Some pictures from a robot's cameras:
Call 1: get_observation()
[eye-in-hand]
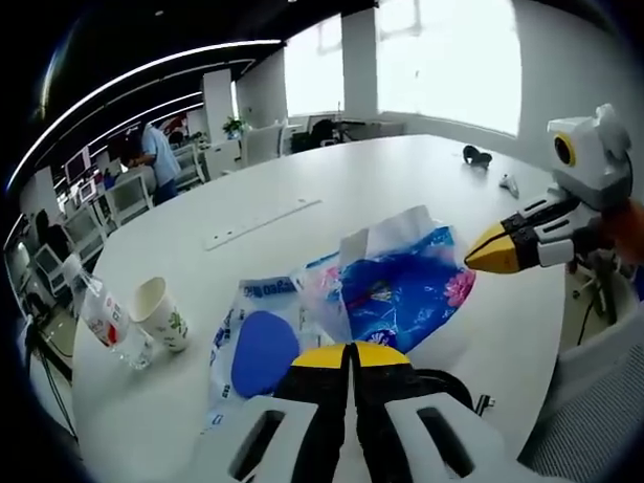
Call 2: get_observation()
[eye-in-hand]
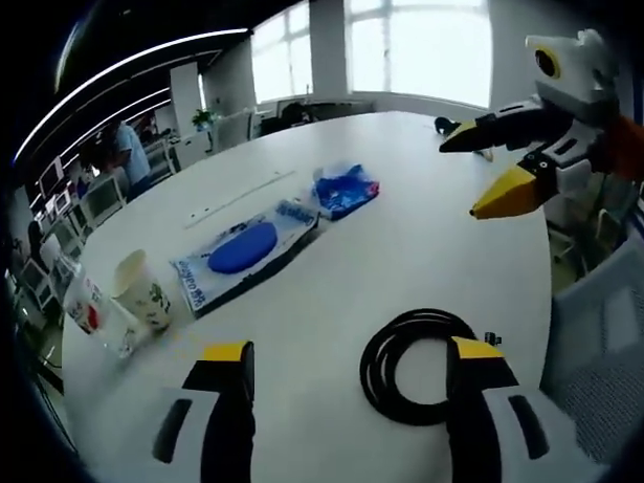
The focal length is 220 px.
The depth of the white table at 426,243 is 274 millimetres.
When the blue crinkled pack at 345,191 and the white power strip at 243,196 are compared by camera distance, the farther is the white power strip.
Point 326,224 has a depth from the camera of 332 millimetres.
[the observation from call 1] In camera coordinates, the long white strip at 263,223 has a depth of 480 millimetres.
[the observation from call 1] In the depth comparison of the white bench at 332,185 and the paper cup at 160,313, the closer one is the paper cup.
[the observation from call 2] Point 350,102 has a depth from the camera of 2057 millimetres.
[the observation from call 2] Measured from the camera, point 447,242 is 272 millimetres away.
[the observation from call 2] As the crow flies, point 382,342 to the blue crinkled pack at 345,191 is 276 millimetres.
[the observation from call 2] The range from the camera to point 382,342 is 174 millimetres.
